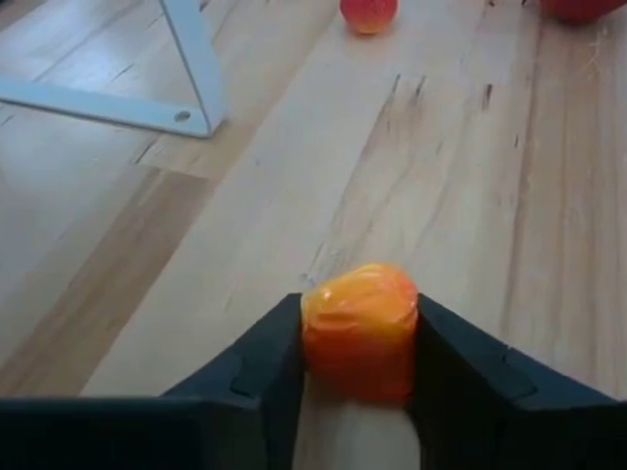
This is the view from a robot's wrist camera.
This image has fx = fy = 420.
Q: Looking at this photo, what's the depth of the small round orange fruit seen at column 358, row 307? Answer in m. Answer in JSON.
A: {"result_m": 0.082}
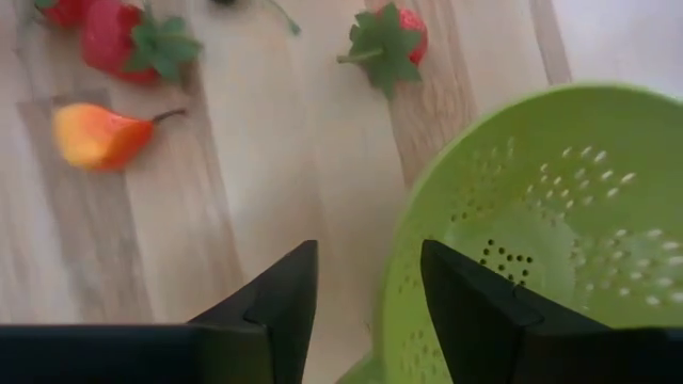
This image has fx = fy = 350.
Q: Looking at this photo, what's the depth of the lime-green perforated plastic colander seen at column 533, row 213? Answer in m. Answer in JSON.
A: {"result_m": 0.164}
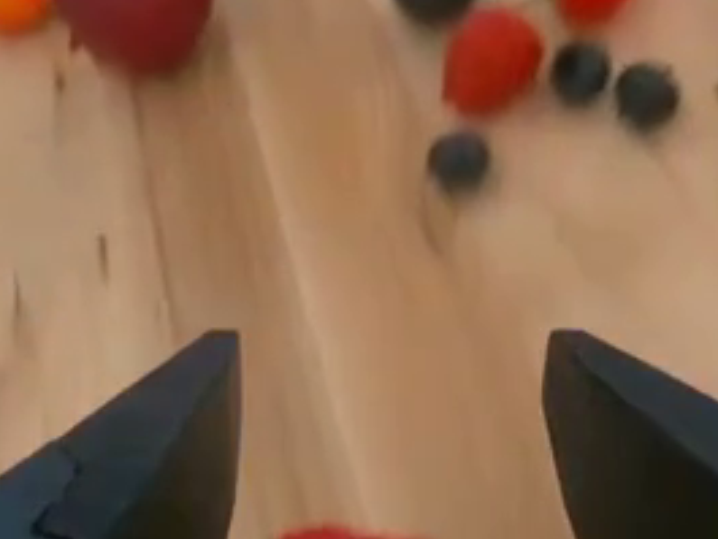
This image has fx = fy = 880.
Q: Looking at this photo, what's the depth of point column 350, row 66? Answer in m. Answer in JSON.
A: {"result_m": 0.245}
